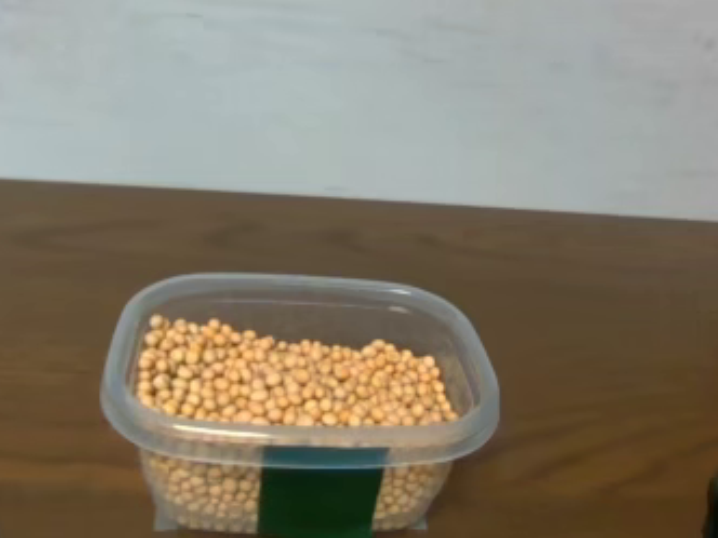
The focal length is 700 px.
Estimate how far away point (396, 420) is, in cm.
29.5
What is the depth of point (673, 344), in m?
0.479
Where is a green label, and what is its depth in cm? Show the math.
Position in the image: (321, 482)
Opposite edges: (263, 491), (375, 501)
Size in the image = √((375 − 263)² + (501 − 491)²) = 112 px
Physical size ≈ 4.5 cm
Distance = focal length × physical size / size in the image = 700 × 4.5 / 112 = 28.1 cm
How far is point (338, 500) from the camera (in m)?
0.278
